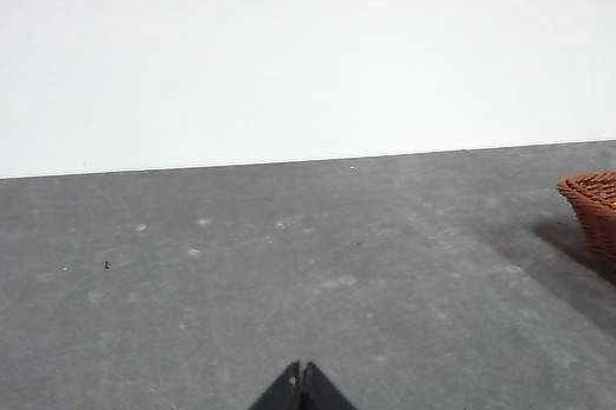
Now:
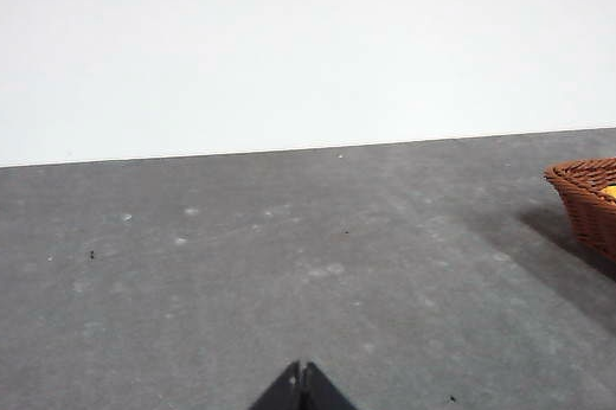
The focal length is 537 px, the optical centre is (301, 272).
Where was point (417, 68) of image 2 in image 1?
[428, 80]
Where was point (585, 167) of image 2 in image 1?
[599, 180]
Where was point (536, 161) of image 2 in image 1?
[548, 173]
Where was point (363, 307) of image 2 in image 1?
[375, 319]
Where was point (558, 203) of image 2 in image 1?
[571, 215]
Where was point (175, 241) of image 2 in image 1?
[188, 251]
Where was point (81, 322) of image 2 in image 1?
[95, 332]
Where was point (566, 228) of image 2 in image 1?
[579, 240]
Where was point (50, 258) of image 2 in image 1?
[65, 268]
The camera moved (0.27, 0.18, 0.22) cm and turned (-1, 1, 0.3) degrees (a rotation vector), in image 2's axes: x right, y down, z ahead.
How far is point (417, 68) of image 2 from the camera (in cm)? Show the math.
In image 1: (428, 80)
Lens distortion: small
Corrected for the turn = (428, 80) rotated by (1, -1, -0.3) degrees = (418, 70)
Shift in y = 70 - 68 = 2 px, too small to triangulate
Depth by eye ≈ 76.5 cm
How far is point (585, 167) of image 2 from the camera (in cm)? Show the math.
In image 1: (599, 180)
Lens distortion: small
Corrected for the turn = (599, 180) rotated by (1, -1, -0.3) degrees = (587, 170)
Shift in y = 170 - 167 = 3 px, too small to triangulate
Depth by eye ≈ 51.4 cm
